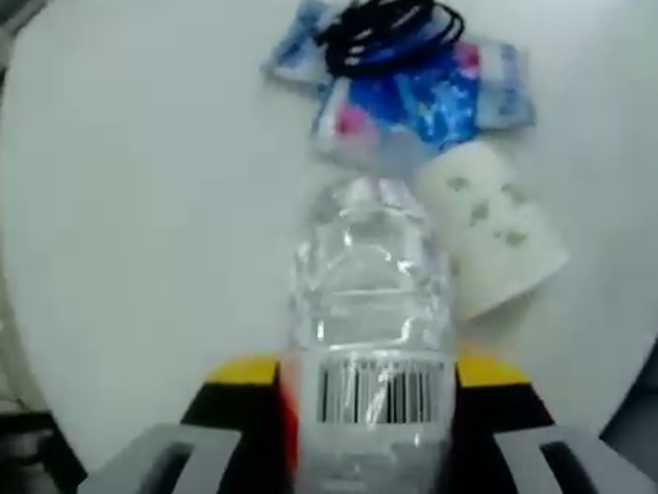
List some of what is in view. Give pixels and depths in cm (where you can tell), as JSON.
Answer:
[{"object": "black cable", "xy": [387, 20]}, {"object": "paper cup", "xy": [490, 224], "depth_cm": 14.1}, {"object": "clear bottle", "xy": [368, 304]}, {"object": "table", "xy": [134, 166], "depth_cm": 23.3}]

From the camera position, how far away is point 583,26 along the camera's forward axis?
244 mm

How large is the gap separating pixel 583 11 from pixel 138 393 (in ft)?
2.13

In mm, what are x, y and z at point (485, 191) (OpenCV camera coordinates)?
(78, -27, 149)

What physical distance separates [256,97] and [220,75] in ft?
0.17

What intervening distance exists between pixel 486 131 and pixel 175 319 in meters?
0.26

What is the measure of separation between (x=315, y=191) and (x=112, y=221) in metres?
0.17

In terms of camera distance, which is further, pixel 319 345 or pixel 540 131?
pixel 540 131

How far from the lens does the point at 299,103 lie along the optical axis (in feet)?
0.77

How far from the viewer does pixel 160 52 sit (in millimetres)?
267

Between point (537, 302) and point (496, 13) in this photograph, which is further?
point (496, 13)

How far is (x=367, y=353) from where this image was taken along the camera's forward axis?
0.265ft

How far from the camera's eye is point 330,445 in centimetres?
7.0

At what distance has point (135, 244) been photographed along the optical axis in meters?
0.22

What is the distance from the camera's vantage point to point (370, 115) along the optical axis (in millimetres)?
183

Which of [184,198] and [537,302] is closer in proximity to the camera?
[537,302]

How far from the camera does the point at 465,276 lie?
13.7cm

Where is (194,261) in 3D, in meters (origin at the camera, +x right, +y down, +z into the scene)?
(-0.093, 0.011, 0.210)
